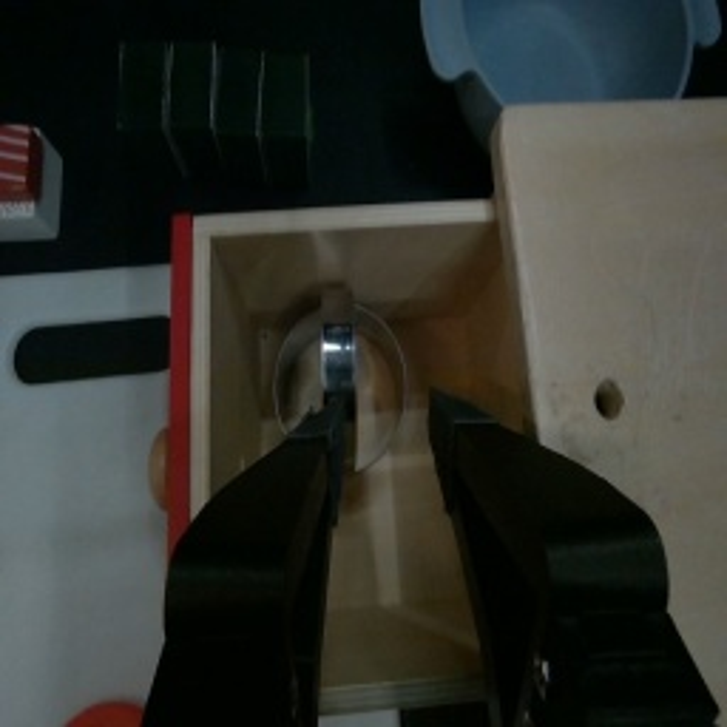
Query: Is pixel (421, 367) further back in the scene than pixel (611, 274)?
Result: yes
Query: What's the 3D distance pixel (186, 552) to pixel (83, 308) in millimeters?
Result: 192 mm
Query: Point to a wooden box. (Use "none" if it's out of view.)
Result: (611, 285)
